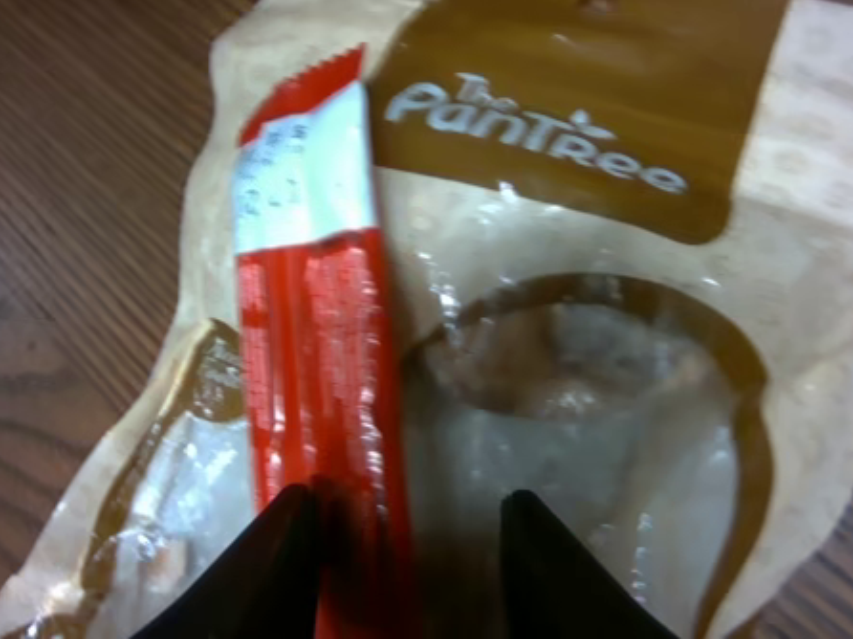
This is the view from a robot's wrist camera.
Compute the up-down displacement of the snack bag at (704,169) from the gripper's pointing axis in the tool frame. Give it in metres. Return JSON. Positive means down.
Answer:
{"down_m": -0.047}
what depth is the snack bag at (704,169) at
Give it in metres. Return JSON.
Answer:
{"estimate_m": 0.104}
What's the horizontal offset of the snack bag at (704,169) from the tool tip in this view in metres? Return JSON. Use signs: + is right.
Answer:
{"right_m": 0.048}
